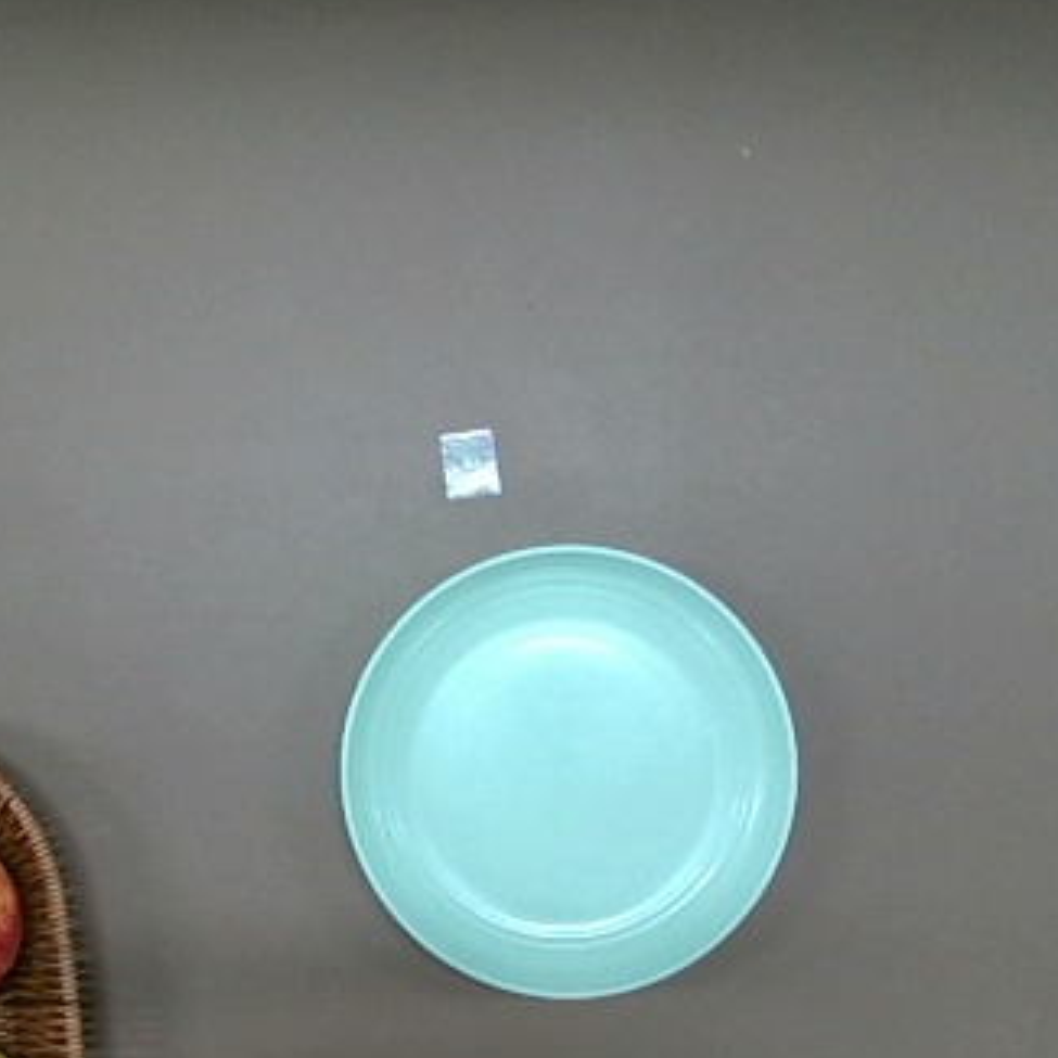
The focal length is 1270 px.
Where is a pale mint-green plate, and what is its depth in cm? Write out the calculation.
Pixel: (568, 753)
Endpoints: (343, 773), (795, 773)
Apparent size = 795 - 343 = 452 px
True size ≈ 19.6 cm
Depth = focal length × true size / apparent size = 1270 × 19.6 / 452 = 55.1 cm
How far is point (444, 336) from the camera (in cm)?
56.8
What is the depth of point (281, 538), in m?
0.573
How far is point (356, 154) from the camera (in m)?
0.567
